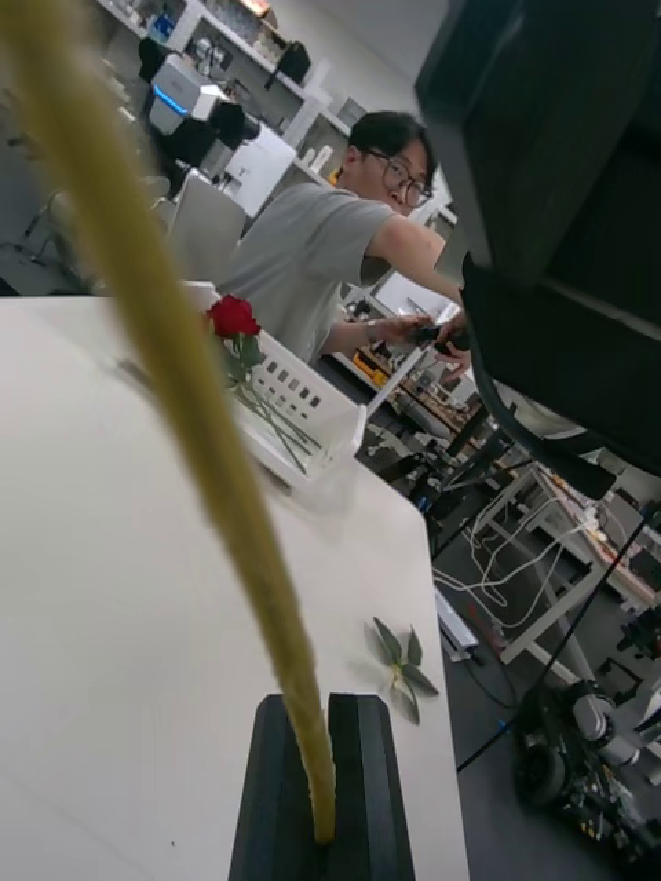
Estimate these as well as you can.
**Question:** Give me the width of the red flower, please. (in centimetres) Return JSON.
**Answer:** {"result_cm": 6.6}

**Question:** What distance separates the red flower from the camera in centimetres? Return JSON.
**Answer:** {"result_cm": 85.2}

